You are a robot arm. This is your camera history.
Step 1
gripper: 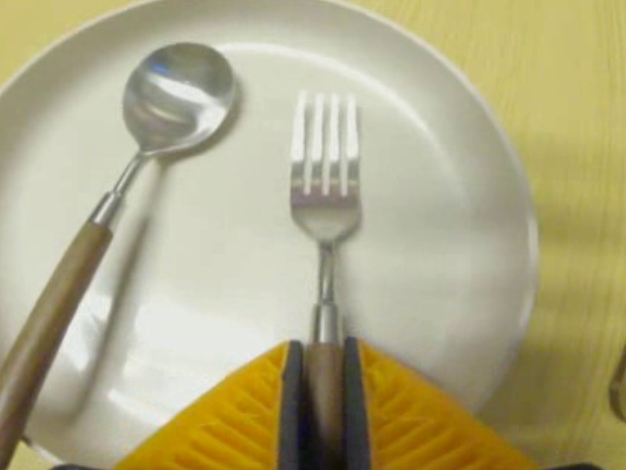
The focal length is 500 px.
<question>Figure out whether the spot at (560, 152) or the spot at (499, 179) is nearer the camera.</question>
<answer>spot at (499, 179)</answer>
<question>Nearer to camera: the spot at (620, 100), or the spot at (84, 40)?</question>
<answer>spot at (84, 40)</answer>
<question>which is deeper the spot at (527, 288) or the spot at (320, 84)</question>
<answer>spot at (320, 84)</answer>
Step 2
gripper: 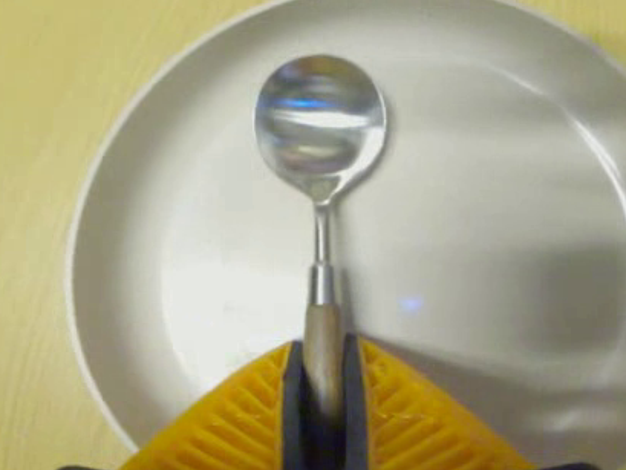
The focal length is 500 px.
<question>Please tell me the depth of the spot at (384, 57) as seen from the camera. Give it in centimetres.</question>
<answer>16.8</answer>
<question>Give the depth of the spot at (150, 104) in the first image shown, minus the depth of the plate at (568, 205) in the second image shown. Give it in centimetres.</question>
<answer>2.5</answer>
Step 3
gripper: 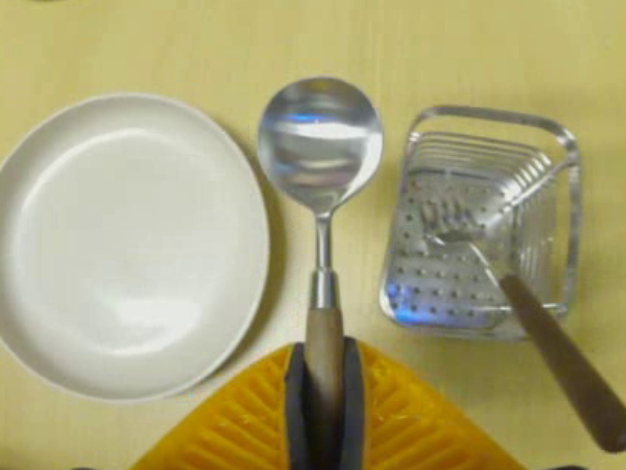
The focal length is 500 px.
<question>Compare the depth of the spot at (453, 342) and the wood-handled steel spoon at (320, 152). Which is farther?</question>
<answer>spot at (453, 342)</answer>
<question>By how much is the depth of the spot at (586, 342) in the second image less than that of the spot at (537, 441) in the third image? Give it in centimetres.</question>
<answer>10.9</answer>
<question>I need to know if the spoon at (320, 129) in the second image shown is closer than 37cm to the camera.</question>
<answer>yep</answer>
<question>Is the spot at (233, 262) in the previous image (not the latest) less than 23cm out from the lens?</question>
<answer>yep</answer>
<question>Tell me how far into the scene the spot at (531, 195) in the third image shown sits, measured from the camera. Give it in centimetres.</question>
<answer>25.9</answer>
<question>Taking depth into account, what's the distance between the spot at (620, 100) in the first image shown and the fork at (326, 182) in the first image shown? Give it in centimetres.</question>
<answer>16.4</answer>
